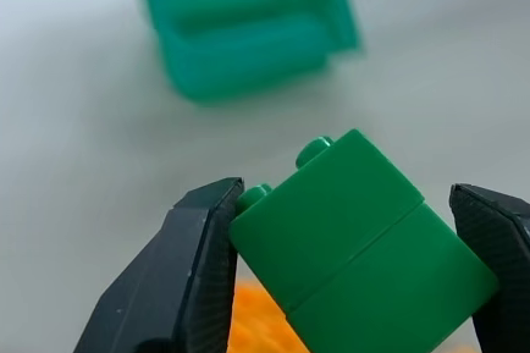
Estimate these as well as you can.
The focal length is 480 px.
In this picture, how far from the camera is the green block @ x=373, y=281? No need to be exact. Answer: 8cm.
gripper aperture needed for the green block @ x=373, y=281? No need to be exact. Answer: 4cm.
